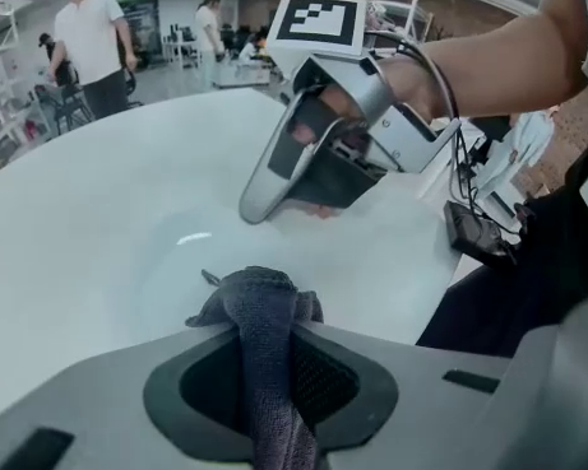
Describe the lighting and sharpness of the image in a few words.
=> Bright indoor light, slightly soft focus.
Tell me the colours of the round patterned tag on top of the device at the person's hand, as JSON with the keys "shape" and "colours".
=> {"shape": "square, not round", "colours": ["black", "white"]}
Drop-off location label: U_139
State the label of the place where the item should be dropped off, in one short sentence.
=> The item should be dropped off at U_139.
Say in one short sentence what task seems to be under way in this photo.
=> Someone seems to be handling a dark cloth over a white surface with hand-held grippers, perhaps to wipe or fold it.
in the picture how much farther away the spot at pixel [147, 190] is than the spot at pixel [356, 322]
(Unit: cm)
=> 2.6 cm
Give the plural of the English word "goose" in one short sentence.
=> The plural of "goose" is "geese".
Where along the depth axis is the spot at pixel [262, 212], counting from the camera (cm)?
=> 15.9 cm
